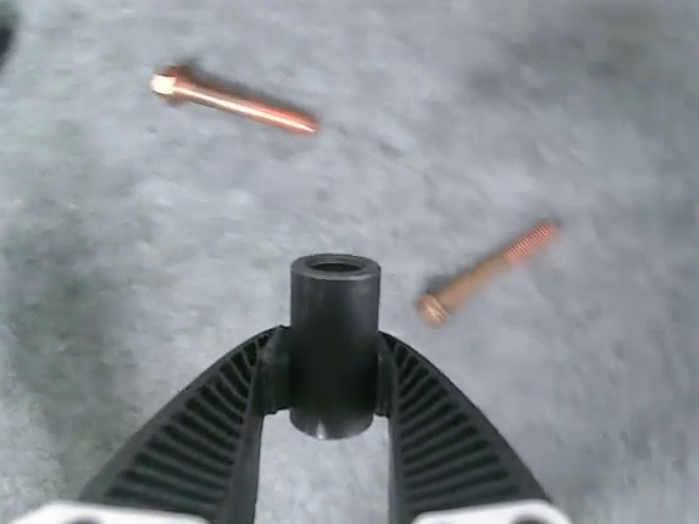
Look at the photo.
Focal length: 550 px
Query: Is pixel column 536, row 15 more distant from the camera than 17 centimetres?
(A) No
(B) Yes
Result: (B)
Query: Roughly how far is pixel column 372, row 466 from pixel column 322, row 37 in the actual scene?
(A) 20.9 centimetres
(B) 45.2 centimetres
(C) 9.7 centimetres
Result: (A)
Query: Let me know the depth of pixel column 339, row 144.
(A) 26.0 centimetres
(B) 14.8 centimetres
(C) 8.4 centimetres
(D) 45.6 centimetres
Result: (A)
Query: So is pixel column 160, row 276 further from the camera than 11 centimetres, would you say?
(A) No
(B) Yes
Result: (B)
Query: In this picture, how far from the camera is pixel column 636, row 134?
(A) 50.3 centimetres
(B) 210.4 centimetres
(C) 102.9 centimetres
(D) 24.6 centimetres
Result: (D)
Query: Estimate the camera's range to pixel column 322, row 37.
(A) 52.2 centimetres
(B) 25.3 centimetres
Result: (B)
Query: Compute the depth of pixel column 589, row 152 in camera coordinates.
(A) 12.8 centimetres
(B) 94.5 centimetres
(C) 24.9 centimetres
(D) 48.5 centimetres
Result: (C)
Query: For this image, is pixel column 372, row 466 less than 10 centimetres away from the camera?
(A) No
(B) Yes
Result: (A)
